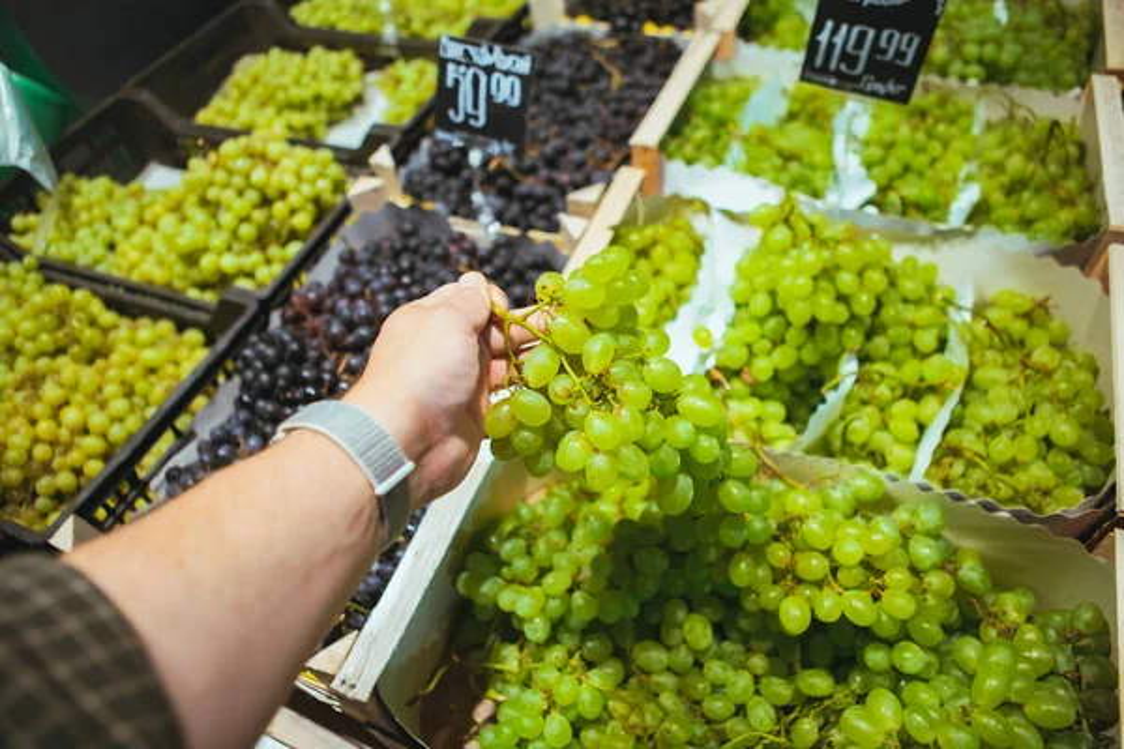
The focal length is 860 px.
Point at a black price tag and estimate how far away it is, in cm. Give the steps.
Pixel: (484, 92)
Edges: (456, 38), (512, 154)
Span in pixels = sqrt((512 - 456)^2 + (154 - 38)^2) = 129 px
Physical span ≈ 10.9 cm
Distance = focal length * physical span / span in pixels = 860 * 10.9 / 129 = 72.7 cm
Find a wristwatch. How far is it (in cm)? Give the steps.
Pixel: (364, 455)
Edges: (317, 403), (409, 519)
Span in pixels = sqrt((409 - 317)^2 + (519 - 403)^2) = 148 px
Physical span ≈ 6.5 cm
Distance = focal length * physical span / span in pixels = 860 * 6.5 / 148 = 37.8 cm
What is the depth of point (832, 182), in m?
0.74
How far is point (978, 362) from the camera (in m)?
0.60
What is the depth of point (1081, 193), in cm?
65.6
